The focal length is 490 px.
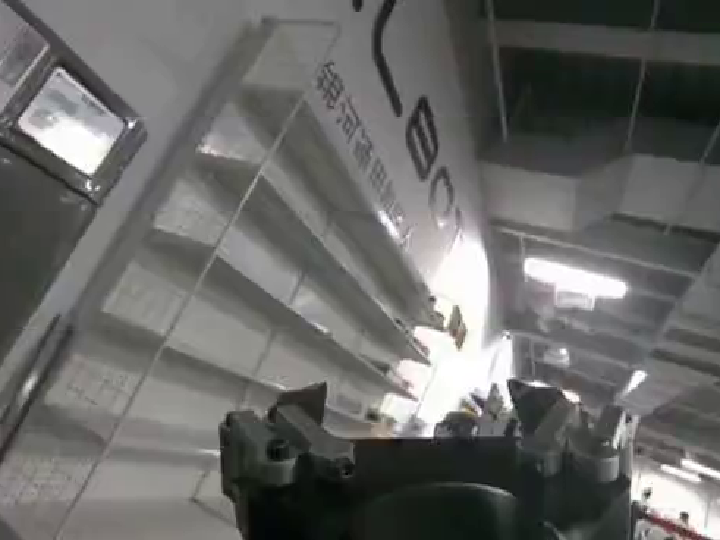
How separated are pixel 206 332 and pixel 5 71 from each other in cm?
179.3

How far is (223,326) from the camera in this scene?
91.32 inches

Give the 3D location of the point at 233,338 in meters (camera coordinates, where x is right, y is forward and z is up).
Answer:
(-0.605, 2.398, -0.330)

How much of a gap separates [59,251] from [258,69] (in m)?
1.433

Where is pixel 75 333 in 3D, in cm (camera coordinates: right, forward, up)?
(-92.1, 164.4, -20.8)

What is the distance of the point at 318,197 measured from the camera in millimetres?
2588

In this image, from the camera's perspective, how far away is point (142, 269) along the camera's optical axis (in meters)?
1.813

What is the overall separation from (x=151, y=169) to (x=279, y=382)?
1.459 m

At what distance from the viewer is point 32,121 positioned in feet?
1.884

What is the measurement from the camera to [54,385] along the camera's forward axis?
162.9 centimetres

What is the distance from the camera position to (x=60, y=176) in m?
0.617

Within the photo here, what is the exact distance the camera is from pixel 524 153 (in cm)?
462.8

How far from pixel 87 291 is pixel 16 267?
117.7cm

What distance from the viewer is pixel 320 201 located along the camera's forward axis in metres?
2.611

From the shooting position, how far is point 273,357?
2694 millimetres

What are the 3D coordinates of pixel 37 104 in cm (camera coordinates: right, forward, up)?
(-36.0, 57.4, 18.4)
